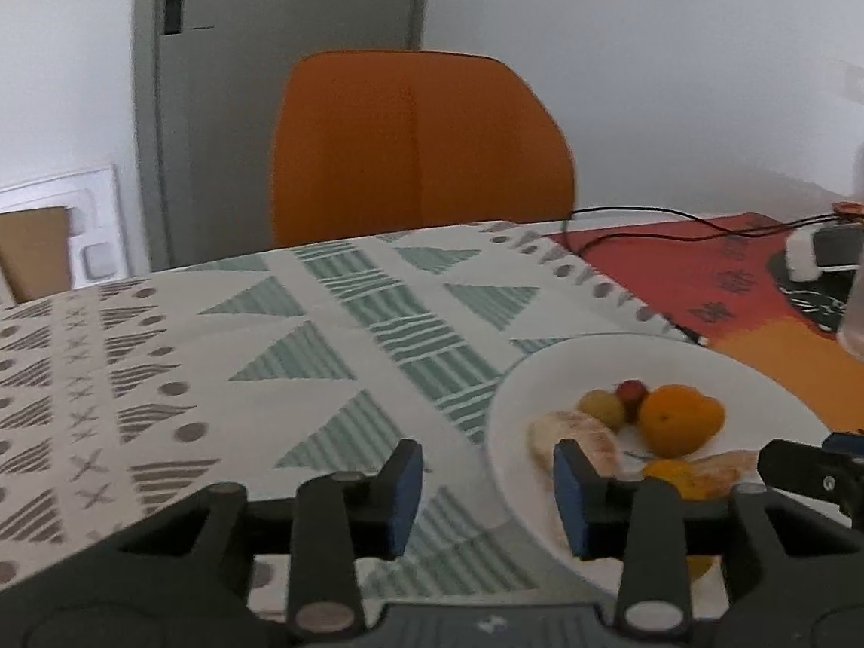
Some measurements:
A crop window starts centred on the image; to bring it closer to the orange near (678, 420), should it slide right or left? -> right
If the orange near (678, 420) were knocked straight sideways toward the closer of the photo's left and right edges, which edge would it head for, right or left? -> right
